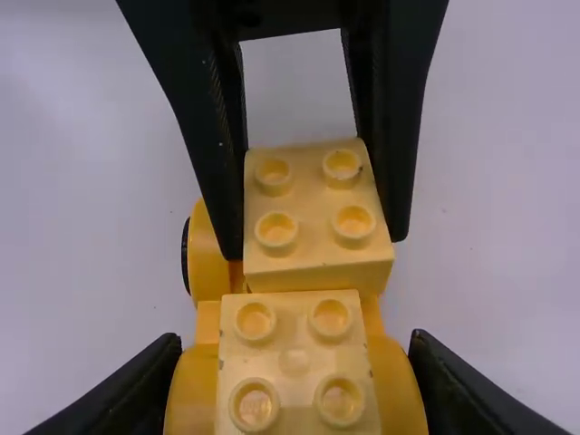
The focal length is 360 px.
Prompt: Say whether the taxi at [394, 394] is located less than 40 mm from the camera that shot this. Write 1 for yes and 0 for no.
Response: 0

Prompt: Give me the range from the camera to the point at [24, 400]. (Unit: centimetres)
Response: 10.4 cm

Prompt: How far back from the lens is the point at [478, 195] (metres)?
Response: 0.149 m

